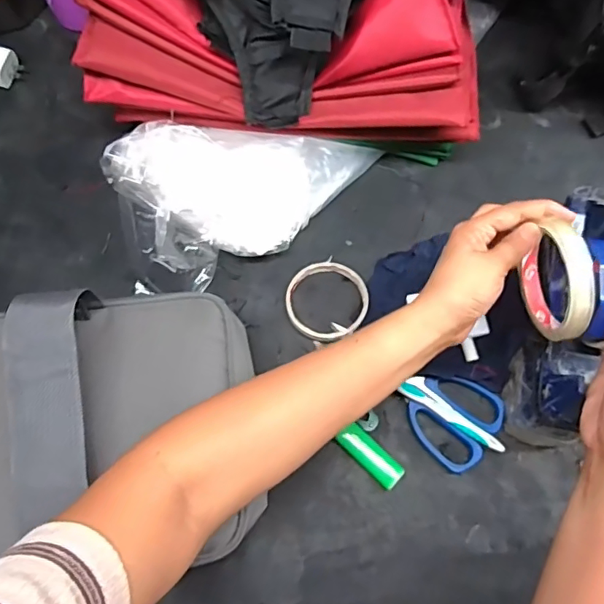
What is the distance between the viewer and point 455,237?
0.379 m

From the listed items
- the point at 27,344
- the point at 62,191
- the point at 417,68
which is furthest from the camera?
the point at 62,191

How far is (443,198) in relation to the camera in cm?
56.3

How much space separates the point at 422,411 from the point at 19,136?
53.9 cm

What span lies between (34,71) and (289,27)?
368mm

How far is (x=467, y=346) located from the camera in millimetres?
482

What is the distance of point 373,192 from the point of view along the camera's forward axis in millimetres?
557

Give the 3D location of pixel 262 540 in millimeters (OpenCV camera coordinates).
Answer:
(-34, 207, 435)

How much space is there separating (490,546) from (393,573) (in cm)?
8.8

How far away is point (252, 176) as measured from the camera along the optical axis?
1.676 ft

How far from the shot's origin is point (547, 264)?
0.400m

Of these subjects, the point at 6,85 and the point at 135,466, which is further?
the point at 6,85

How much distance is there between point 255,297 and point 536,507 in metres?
0.326

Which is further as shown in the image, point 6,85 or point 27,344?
point 6,85

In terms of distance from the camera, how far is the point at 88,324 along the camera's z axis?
0.431 meters

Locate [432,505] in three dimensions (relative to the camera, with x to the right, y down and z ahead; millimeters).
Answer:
(116, 181, 447)

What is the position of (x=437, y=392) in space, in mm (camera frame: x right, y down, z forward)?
(128, 86, 475)

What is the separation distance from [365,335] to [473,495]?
0.689ft

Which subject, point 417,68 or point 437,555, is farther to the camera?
point 417,68

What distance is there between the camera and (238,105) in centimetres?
50.6

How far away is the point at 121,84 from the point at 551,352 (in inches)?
18.72

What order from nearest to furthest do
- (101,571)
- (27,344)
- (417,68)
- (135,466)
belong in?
(101,571) < (135,466) < (27,344) < (417,68)

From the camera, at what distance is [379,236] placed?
0.541 m
